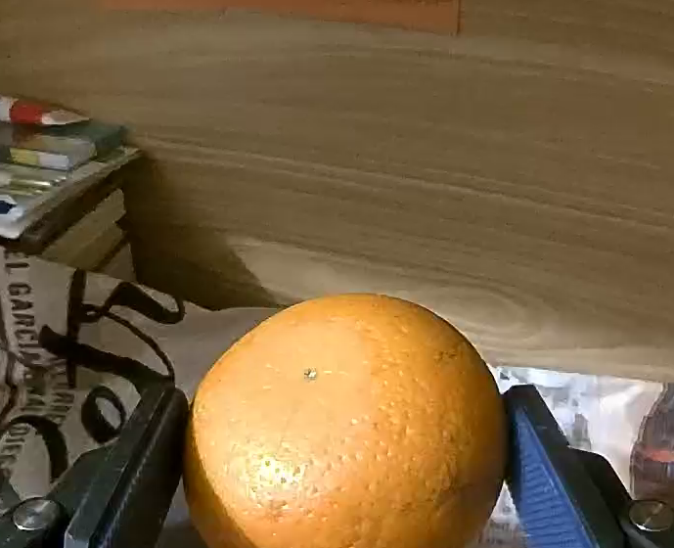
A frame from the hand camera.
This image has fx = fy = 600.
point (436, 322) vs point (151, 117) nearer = point (436, 322)
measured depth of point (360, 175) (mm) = 310
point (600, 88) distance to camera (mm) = 240
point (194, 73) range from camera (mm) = 310
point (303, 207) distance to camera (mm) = 333
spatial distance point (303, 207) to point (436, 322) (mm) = 230
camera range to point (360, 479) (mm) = 88
